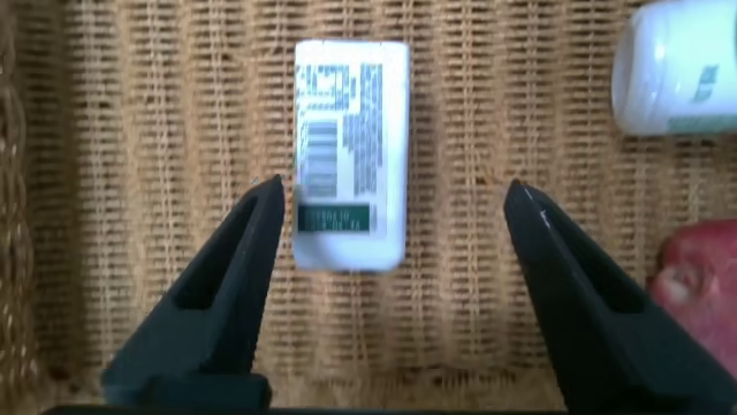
Physically, the white juice carton seen at 350,150 is about 8 centimeters in length.
The white juice carton seen at 350,150 measures 4 centimeters across.
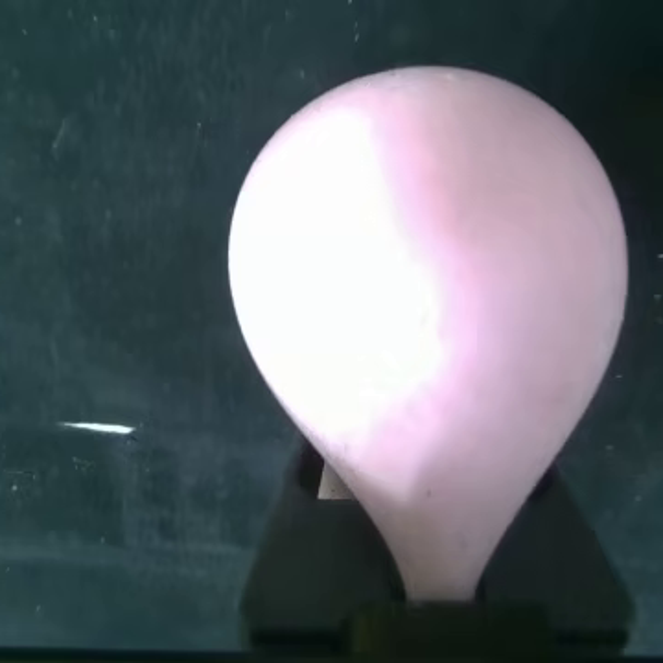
The pale pink egg seen at 428,293 measures 6 centimeters across.
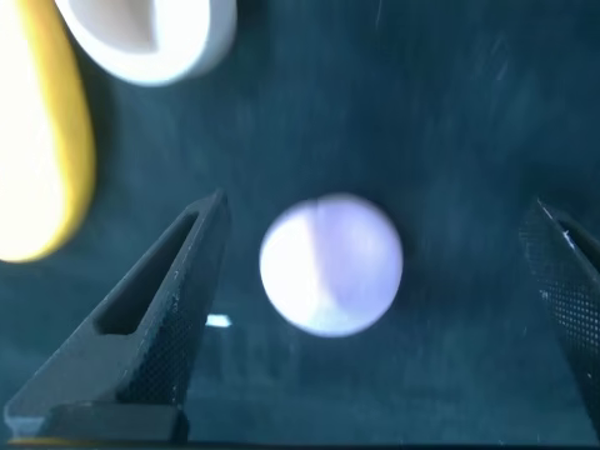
The pale egg-shaped ball seen at 330,265 measures 7 centimeters across.
